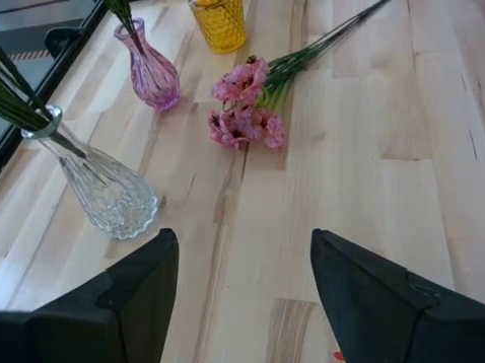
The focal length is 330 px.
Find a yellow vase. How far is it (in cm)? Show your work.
Pixel: (225, 28)
Edge pixels: (199, 26), (244, 26)
Size in pixels = 244 − 199 = 45 px
Real size ≈ 6.3 cm
Depth = focal length × real size / size in pixels = 330 × 6.3 / 45 = 46.2 cm
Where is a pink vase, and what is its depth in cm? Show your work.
Pixel: (155, 79)
Edge pixels: (131, 71), (166, 59)
Size in pixels = √((166 − 131)² + (71 − 59)²) = 37 px
Real size ≈ 4.5 cm
Depth = focal length × real size / size in pixels = 330 × 4.5 / 37 = 40.1 cm
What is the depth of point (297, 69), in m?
0.410
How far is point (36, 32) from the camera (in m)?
2.849
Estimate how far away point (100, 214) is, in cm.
31.1
